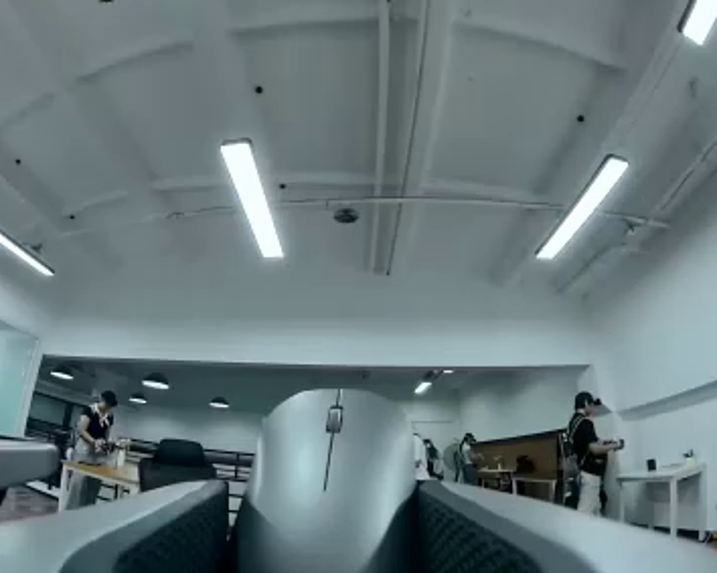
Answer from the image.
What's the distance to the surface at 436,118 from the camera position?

about 231.4 cm

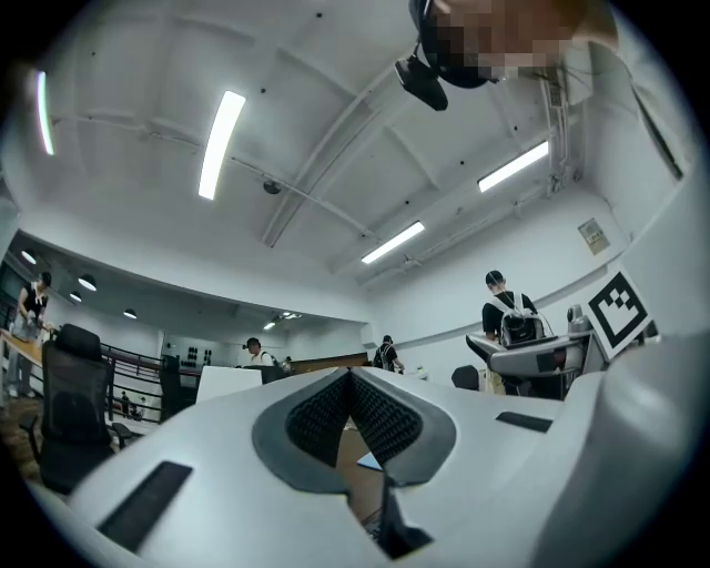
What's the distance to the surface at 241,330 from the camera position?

about 467.1 cm

